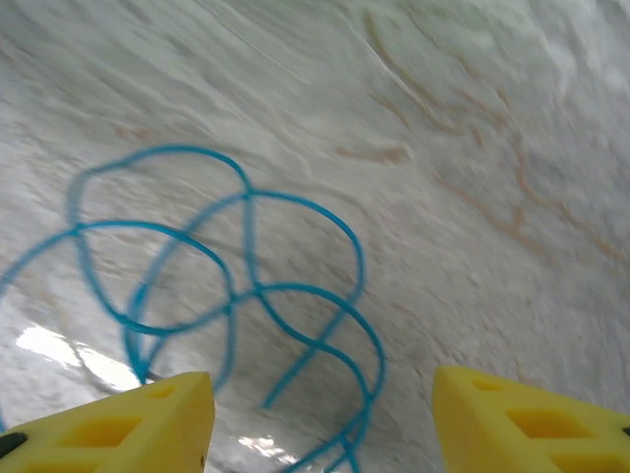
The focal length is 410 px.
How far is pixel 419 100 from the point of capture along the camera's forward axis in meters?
0.136

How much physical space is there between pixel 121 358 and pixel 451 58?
147 mm

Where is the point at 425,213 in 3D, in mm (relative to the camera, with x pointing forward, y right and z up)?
(133, 36, 8)

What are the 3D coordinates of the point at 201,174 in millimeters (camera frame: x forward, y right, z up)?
(133, -37, 20)

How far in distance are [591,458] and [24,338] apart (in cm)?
15.1

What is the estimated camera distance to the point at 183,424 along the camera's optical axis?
0.077 m

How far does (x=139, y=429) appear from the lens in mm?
66

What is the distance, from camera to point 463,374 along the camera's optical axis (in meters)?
0.084

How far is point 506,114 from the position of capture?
0.135m

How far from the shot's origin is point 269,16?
0.137 m

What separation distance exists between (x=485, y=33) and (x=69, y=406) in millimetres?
184

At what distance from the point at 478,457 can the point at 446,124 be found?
0.101 metres

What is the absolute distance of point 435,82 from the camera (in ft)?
0.446

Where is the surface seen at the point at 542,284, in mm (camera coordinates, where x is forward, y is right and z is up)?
(132, 75, -16)

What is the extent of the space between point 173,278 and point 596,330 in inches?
5.47

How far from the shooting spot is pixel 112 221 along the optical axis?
13.2 cm

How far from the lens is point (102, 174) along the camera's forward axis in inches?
5.24

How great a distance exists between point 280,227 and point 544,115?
0.319ft
